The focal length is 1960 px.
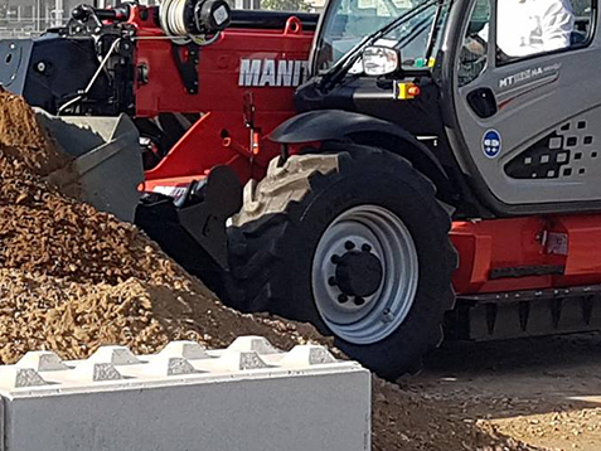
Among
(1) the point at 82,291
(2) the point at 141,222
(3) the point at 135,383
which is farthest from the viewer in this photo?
(2) the point at 141,222

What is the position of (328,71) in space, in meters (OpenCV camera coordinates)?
(0.16, -0.91, 11.52)

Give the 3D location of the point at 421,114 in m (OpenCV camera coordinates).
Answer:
(0.69, -0.64, 11.21)

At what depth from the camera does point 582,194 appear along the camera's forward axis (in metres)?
11.9

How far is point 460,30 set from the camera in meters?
11.2

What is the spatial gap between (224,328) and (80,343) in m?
1.15

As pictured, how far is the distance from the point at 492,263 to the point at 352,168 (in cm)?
133

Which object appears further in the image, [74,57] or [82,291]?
[74,57]

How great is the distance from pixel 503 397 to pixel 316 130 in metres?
1.79

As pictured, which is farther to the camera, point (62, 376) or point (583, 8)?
point (583, 8)

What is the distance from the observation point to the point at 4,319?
8067 millimetres

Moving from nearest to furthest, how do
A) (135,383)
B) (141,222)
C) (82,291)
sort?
1. (135,383)
2. (82,291)
3. (141,222)

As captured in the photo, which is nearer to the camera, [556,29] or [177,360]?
[177,360]

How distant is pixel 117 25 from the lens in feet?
36.4

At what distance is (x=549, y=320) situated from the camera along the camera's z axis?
11.8 metres

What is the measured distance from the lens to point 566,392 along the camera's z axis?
36.1ft

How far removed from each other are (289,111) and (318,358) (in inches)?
166

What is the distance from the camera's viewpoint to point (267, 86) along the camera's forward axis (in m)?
11.5

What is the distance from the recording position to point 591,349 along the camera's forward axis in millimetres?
12780

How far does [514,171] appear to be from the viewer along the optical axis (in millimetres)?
11571

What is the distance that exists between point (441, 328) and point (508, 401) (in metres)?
0.77

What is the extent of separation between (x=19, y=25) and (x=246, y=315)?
106 feet

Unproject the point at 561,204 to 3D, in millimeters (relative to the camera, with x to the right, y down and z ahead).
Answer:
(1561, -124, 11773)
